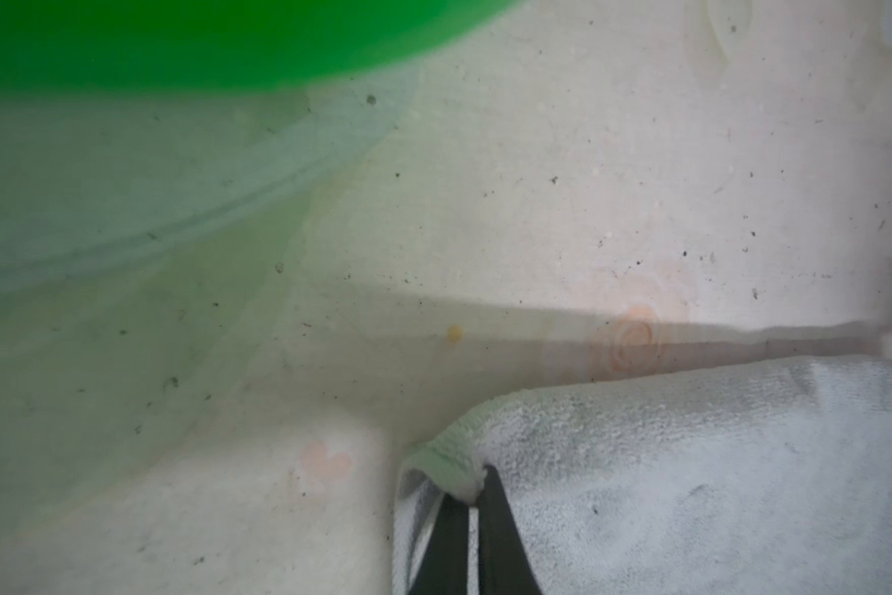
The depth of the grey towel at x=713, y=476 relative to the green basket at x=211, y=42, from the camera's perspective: farther.
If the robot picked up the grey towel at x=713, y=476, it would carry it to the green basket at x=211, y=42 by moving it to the left in the frame.
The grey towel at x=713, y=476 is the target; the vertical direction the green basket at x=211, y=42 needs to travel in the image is down.
